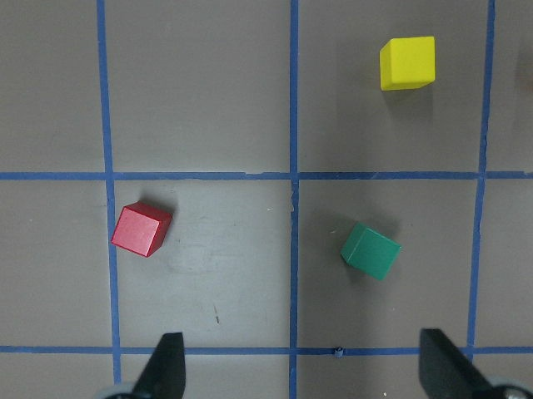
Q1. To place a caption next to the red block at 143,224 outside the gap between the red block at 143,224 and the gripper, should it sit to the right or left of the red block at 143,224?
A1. Left

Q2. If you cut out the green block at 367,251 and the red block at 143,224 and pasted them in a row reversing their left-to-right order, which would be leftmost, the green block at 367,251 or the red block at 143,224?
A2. The green block

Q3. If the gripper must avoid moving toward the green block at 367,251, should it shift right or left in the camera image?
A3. Left

